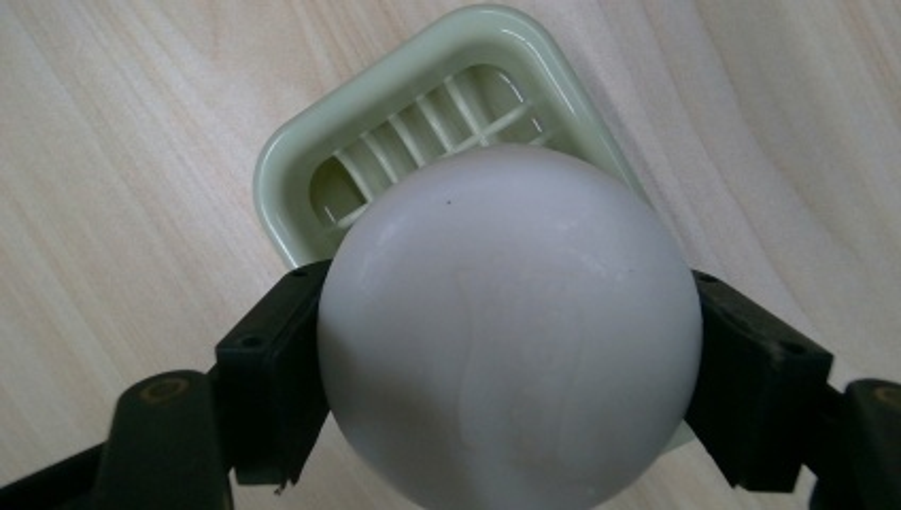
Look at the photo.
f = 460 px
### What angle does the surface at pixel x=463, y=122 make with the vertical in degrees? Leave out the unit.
82

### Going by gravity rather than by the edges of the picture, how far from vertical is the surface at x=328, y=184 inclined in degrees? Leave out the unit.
74

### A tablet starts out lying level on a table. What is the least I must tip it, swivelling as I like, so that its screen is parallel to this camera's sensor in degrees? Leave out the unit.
9

